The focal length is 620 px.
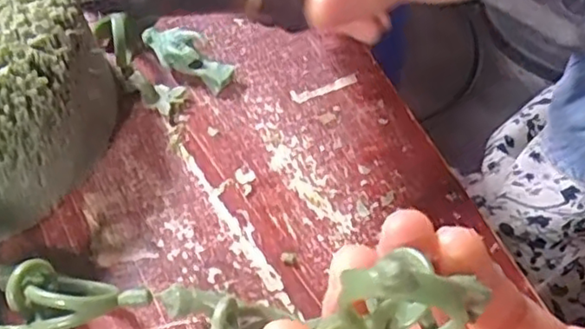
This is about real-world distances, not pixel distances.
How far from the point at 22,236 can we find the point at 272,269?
0.263 feet

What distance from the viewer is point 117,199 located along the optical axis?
0.210 m

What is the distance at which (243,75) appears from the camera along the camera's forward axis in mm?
248

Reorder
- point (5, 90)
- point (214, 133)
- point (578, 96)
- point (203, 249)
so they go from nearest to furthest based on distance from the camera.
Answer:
point (5, 90)
point (203, 249)
point (214, 133)
point (578, 96)

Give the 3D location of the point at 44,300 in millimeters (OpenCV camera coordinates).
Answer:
(-66, 36, 166)

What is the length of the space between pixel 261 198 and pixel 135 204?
0.042 meters

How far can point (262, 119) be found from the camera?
9.23 inches

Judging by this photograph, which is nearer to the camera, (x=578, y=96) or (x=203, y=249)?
(x=203, y=249)

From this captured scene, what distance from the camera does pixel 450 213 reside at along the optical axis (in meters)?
0.213

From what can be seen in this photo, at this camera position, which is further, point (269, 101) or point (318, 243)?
point (269, 101)

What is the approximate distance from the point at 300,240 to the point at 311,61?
0.275 ft

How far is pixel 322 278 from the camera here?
7.75 inches

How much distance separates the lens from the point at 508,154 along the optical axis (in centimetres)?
43.7

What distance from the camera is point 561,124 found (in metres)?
0.386

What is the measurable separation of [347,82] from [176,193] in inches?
3.28

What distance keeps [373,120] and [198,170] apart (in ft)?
0.227

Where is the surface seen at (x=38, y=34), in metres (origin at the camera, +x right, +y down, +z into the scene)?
(-0.077, -0.040, 0.189)

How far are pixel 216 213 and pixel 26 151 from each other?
0.062m

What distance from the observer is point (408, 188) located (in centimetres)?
21.9

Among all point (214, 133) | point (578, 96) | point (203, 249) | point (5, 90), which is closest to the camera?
point (5, 90)

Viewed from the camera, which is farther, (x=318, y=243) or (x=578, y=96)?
(x=578, y=96)

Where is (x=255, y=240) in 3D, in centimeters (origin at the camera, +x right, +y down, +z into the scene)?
(-1.2, 2.5, 20.4)

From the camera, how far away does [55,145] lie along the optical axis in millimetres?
193
